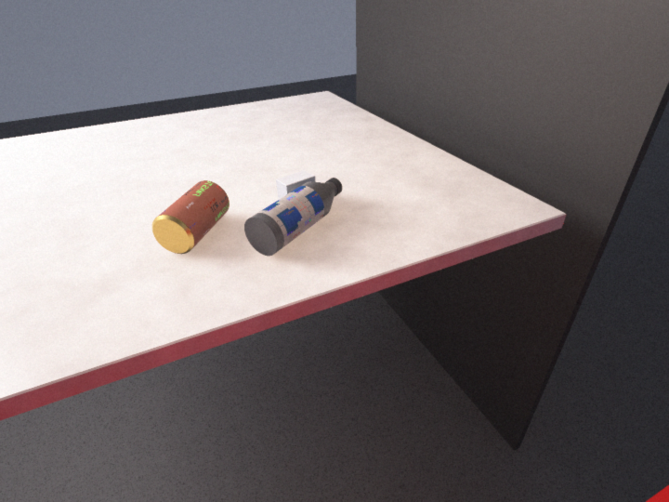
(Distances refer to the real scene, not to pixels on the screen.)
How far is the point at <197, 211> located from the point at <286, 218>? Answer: 13.5 cm
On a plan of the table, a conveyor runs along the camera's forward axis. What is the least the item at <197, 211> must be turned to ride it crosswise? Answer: 76°
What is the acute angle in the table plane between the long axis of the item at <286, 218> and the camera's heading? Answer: 35°
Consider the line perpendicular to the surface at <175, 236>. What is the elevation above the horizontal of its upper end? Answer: 0°
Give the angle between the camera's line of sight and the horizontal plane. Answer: 35°
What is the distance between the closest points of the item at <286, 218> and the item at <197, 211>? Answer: 6.4 cm
